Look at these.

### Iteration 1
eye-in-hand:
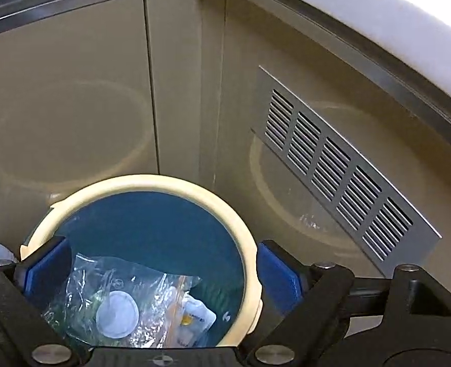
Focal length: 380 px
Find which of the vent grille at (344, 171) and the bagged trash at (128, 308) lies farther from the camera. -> the bagged trash
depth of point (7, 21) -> 11.0 inches
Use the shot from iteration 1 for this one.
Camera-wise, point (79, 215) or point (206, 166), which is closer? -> point (79, 215)
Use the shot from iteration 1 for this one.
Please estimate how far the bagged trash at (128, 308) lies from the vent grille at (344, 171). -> 16.5 inches

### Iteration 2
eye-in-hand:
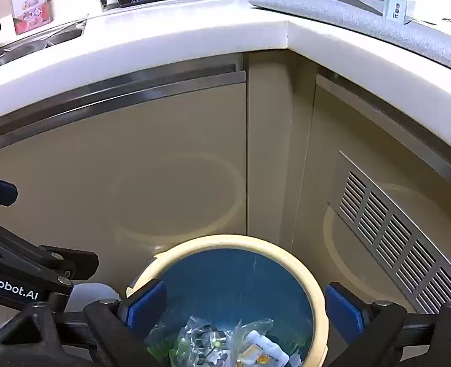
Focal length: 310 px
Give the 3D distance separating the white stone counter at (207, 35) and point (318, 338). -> 15.7 inches
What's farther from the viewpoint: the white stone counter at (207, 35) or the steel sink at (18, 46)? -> the steel sink
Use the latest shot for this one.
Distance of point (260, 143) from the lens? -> 17.6 inches

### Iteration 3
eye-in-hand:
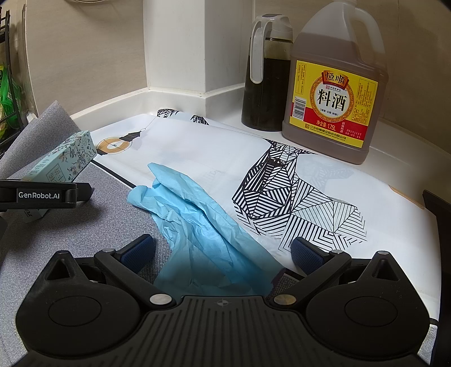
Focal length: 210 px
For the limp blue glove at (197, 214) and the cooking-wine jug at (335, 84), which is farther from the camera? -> the cooking-wine jug
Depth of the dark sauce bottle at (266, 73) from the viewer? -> 10.7 inches
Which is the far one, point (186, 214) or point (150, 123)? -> point (150, 123)
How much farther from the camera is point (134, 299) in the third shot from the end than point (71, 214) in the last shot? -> 16.4 inches
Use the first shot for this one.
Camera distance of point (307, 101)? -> 12.8 inches
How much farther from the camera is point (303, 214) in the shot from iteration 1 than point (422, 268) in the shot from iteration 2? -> 5.6 inches
